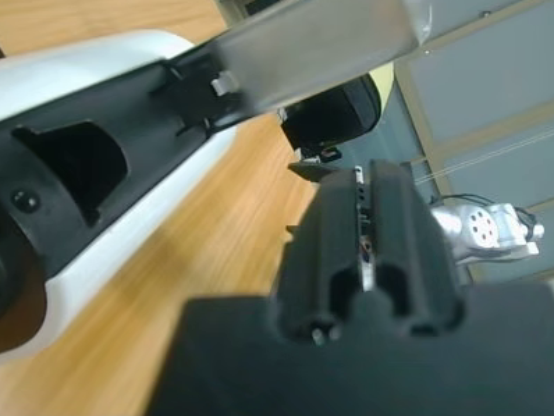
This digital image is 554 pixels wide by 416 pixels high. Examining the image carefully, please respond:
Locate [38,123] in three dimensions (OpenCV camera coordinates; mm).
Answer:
(-79, -29, 155)

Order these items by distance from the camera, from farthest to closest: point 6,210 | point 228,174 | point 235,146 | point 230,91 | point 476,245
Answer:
point 235,146 > point 228,174 > point 476,245 > point 230,91 > point 6,210

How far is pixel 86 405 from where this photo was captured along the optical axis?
1.241ft

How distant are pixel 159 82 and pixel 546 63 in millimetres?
2802

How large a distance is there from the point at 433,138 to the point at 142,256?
2.555 meters

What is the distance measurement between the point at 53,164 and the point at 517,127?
9.604ft

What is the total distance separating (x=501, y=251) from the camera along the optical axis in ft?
1.627

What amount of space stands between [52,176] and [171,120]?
7.0 cm

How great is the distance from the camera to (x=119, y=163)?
0.177m

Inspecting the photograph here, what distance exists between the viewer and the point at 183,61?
22.1 centimetres

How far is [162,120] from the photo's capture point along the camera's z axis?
8.02 inches

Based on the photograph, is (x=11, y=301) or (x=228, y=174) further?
(x=228, y=174)

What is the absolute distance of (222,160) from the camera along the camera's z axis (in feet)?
2.339

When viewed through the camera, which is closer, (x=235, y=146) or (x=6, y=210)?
(x=6, y=210)

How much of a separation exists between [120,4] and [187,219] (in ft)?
1.009

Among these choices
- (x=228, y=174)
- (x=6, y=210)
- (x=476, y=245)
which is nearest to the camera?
(x=6, y=210)

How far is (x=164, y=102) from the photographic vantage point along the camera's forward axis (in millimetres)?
209

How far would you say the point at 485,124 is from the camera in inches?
100.45

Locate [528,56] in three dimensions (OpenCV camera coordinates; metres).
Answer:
(1.514, -0.928, 2.286)

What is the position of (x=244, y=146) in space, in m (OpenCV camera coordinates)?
(-0.060, -0.117, 0.812)

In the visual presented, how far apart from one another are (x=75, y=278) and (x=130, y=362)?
1.003 ft

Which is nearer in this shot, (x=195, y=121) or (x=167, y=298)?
(x=195, y=121)

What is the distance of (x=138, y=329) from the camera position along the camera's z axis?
0.452m
